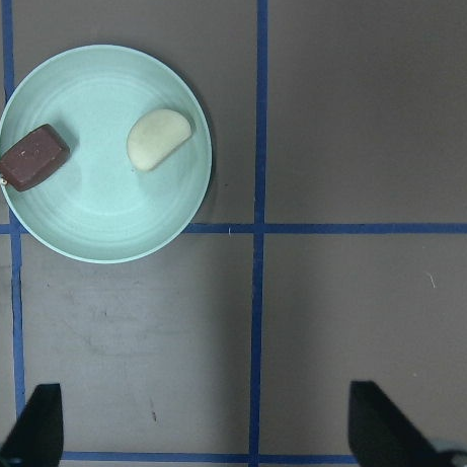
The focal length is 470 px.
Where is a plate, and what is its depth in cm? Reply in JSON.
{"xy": [98, 211], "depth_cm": 45.7}
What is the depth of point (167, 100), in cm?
44.1
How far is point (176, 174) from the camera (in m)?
0.45
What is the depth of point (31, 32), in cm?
44.5
